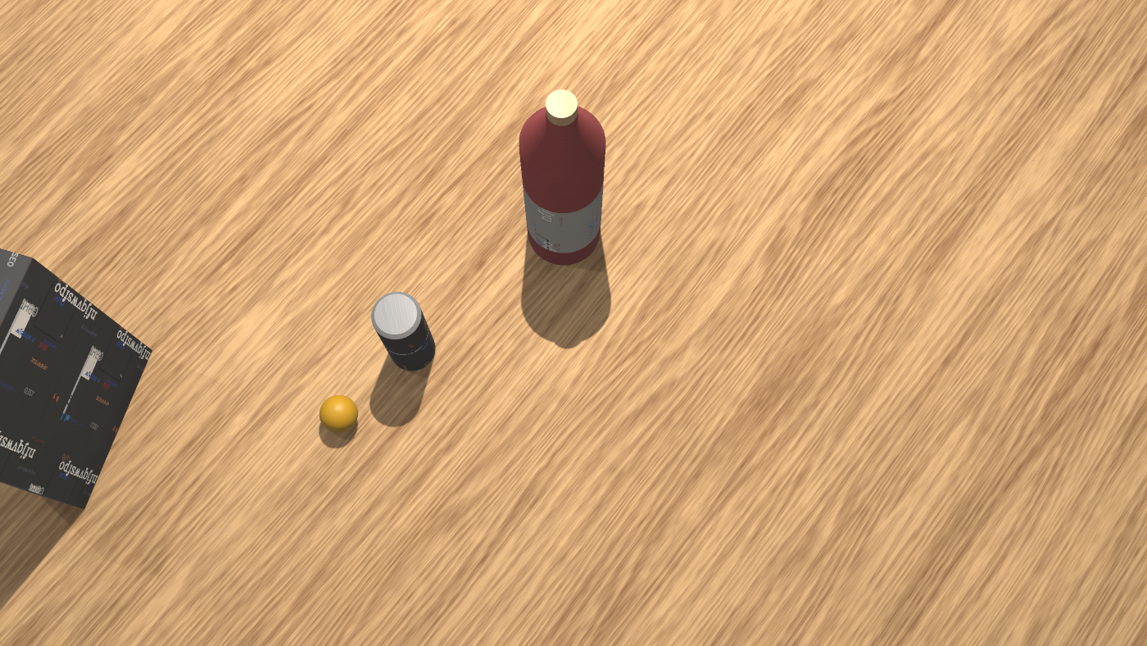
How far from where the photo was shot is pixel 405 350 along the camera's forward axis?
1189 mm

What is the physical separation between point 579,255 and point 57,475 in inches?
24.18

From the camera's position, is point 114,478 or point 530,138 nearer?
point 530,138

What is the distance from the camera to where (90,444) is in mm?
1196

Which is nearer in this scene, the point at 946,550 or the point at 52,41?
the point at 946,550

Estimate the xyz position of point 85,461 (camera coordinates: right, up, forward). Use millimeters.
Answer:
(-532, -151, 1195)

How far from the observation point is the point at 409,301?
3.797 feet

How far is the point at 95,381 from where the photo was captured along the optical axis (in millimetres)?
1169

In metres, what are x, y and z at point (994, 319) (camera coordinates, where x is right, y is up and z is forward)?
(0.496, 0.004, 1.293)

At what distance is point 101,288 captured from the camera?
1.303 metres

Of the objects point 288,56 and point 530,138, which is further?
point 288,56

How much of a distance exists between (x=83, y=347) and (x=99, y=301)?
19.0 cm

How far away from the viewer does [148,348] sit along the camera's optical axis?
49.96 inches

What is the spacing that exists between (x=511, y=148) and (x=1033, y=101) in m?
0.660

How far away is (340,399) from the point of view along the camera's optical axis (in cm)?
122.3

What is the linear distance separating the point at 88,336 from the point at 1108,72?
1255mm

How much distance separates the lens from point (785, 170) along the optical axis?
1.351 metres

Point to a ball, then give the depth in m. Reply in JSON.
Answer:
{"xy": [338, 413], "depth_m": 1.214}
